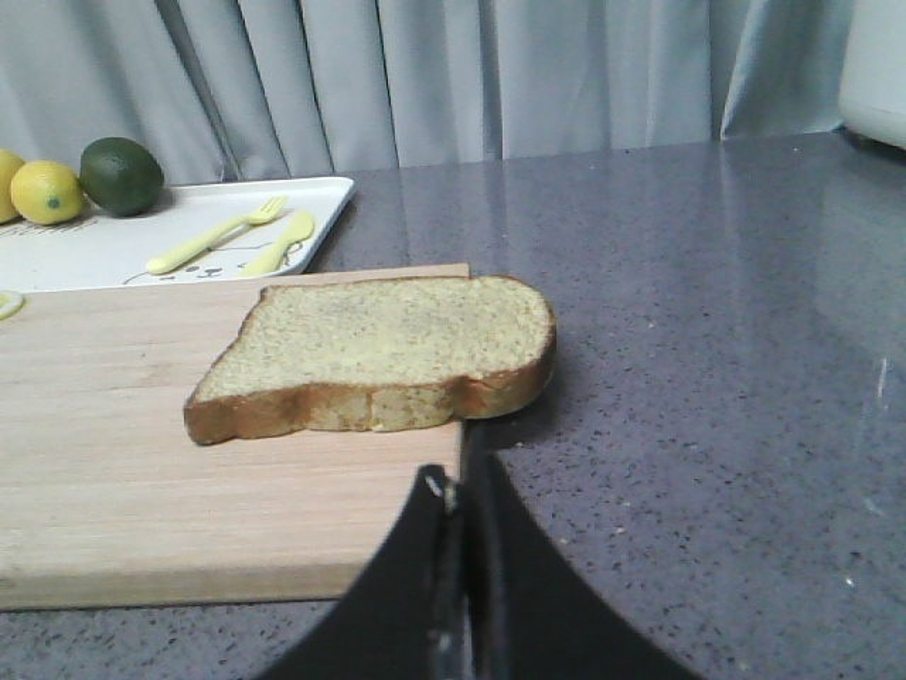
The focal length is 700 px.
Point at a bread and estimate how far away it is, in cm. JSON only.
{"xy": [380, 353], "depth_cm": 28.3}
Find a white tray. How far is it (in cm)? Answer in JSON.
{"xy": [85, 255], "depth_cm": 54.6}
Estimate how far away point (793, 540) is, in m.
0.218
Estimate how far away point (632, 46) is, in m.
0.688
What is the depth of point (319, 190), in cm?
66.0
